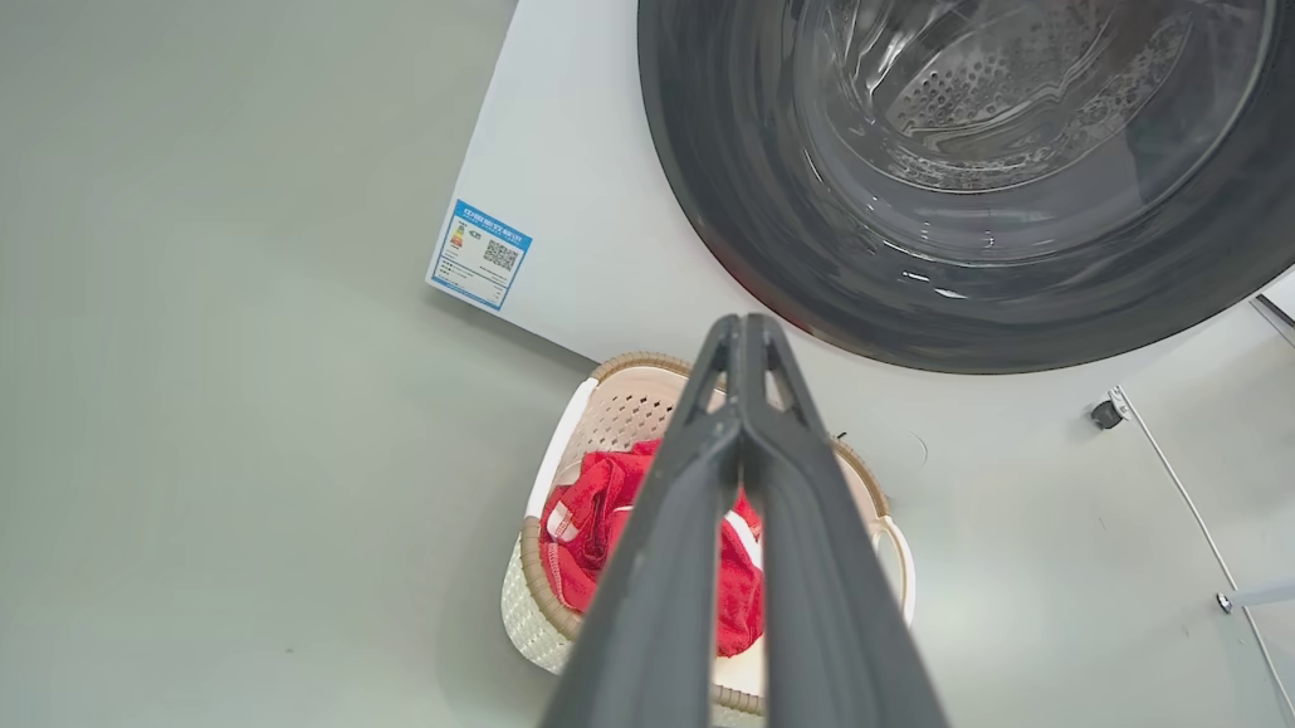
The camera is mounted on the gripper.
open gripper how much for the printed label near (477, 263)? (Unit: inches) Maybe 2.9 inches.
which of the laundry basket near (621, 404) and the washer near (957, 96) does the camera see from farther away Looks like the laundry basket.
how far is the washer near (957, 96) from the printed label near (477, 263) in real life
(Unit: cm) I get 45.0 centimetres.
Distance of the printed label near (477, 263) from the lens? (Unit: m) 0.586 metres or so.
